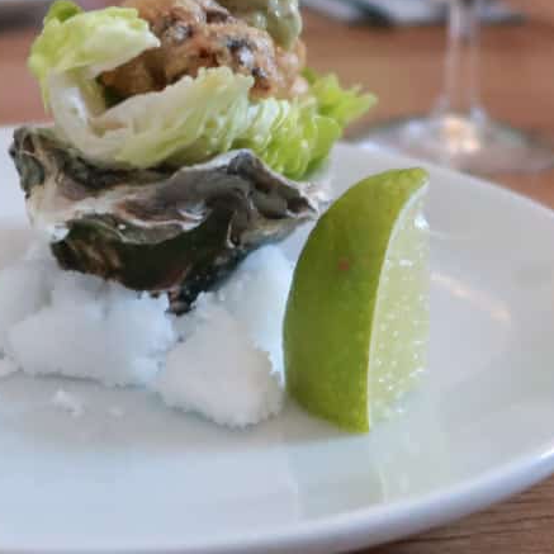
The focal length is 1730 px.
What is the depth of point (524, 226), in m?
0.427
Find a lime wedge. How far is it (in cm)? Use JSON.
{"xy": [361, 302], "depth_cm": 35.3}
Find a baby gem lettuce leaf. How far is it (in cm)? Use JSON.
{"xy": [179, 104], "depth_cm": 37.6}
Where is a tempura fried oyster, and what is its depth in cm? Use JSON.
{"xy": [200, 43], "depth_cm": 39.2}
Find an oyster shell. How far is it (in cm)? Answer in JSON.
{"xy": [157, 216], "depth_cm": 37.6}
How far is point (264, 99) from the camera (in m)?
0.400
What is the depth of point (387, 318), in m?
0.355
